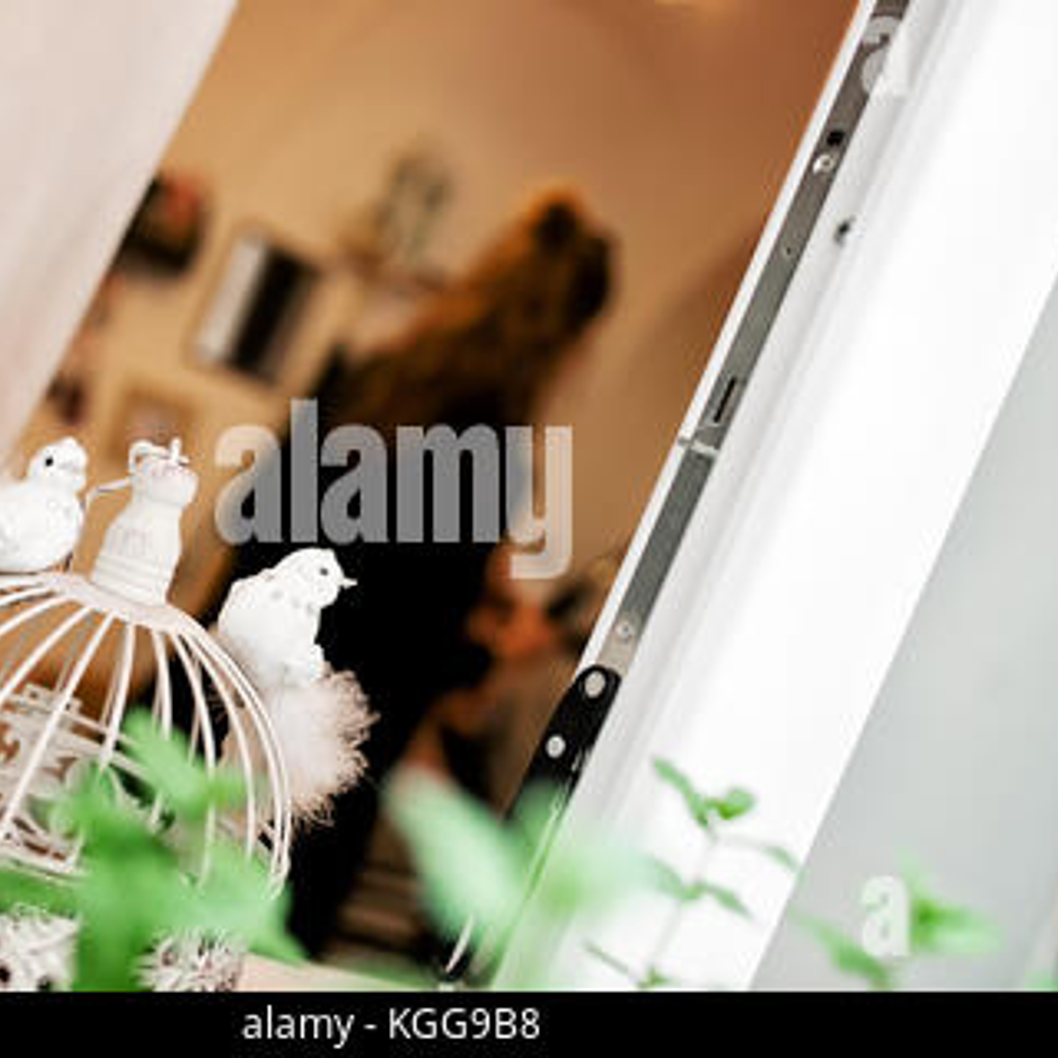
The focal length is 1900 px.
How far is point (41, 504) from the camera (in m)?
0.705
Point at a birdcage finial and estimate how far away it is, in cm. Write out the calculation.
Position in the image: (147, 524)
Edge pixels: (130, 600), (176, 438)
Apparent size = sqrt((176 - 130)^2 + (600 - 438)^2) = 168 px
True size: about 6.3 cm
Distance = focal length * true size / apparent size = 1900 * 6.3 / 168 = 71.2 cm
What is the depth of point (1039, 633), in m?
0.933
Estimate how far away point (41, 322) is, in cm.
86.9
